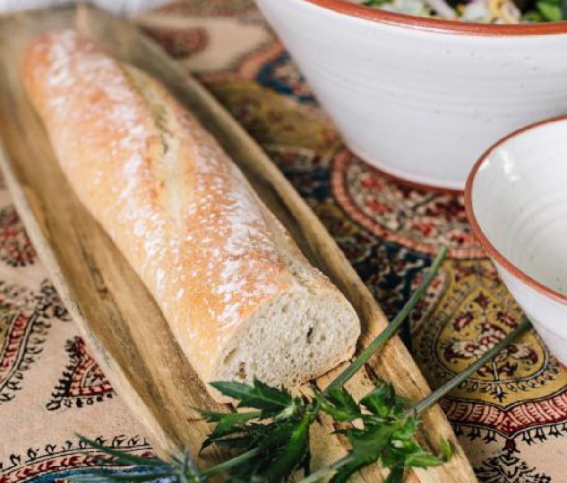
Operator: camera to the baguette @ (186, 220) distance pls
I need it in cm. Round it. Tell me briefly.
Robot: Seen from the camera, the baguette @ (186, 220) lies at a depth of 74 cm.
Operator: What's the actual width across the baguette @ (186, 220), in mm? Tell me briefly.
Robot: The physical width of the baguette @ (186, 220) comes out to 80 mm.
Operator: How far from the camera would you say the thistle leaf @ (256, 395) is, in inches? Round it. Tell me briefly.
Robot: Measured from the camera, the thistle leaf @ (256, 395) is 24 in away.
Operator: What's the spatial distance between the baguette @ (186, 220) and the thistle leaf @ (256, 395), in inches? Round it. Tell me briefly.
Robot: From the baguette @ (186, 220) to the thistle leaf @ (256, 395) it is 6 in.
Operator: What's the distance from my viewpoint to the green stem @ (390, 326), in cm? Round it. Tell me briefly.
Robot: The range from the camera to the green stem @ (390, 326) is 69 cm.
